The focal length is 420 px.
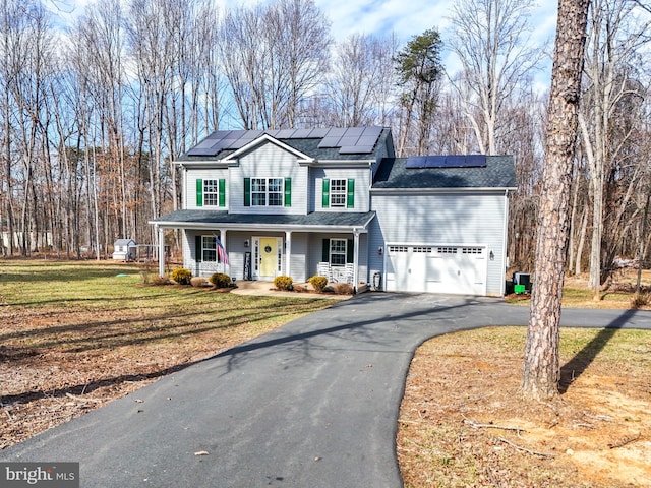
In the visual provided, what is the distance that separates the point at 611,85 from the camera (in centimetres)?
1775

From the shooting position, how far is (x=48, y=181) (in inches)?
1437

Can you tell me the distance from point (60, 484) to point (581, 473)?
15.3ft

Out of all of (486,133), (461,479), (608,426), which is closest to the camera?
(461,479)

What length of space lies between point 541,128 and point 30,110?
133ft

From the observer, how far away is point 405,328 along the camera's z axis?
1010 cm

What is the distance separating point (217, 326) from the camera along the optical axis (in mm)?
10297

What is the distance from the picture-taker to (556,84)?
5.40 m

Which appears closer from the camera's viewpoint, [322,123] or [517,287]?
[517,287]

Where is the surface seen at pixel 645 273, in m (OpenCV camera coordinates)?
(20.84, 1.96, 27.25)

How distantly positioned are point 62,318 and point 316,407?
8505 mm

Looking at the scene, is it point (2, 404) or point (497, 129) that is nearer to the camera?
point (2, 404)

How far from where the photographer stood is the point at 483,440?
14.7 feet

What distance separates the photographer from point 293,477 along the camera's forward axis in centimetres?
373

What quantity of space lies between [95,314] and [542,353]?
10870mm

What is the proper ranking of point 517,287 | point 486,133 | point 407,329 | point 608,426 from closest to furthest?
point 608,426
point 407,329
point 517,287
point 486,133

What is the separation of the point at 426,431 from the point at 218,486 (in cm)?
234

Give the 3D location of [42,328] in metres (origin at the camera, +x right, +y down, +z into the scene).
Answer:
(-6.46, 1.94, 9.54)

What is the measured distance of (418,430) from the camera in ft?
15.5

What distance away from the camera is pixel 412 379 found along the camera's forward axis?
21.4 ft

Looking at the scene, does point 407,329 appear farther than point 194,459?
Yes

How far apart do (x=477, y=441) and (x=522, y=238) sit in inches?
1176

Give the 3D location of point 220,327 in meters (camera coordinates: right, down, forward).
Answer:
(-2.57, 2.05, 10.20)
